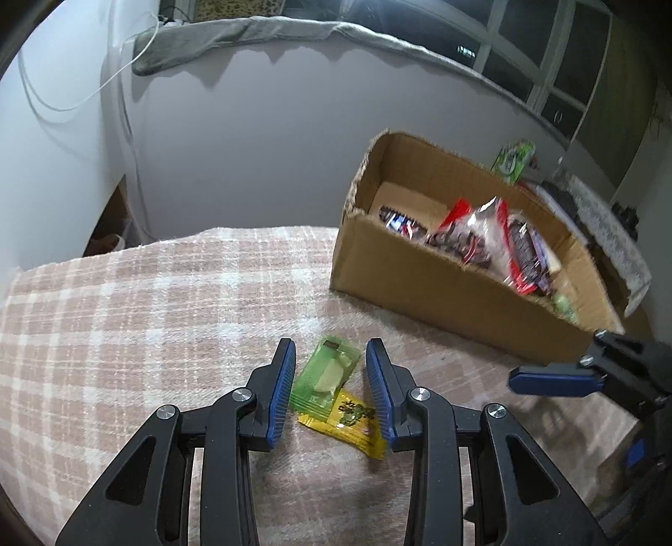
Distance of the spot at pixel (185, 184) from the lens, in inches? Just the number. 20.3
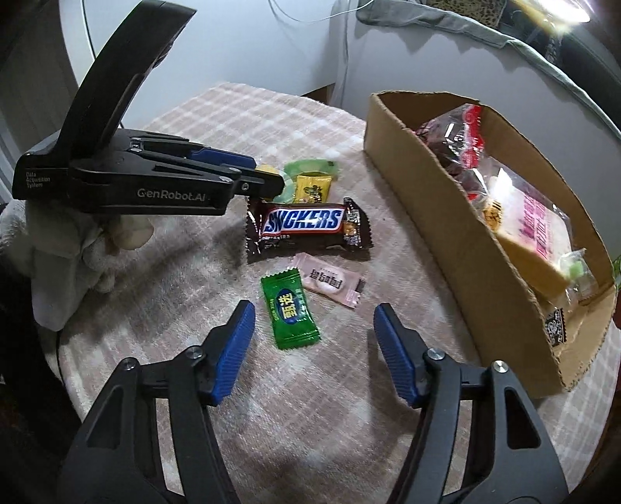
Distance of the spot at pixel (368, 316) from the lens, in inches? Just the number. 5.4
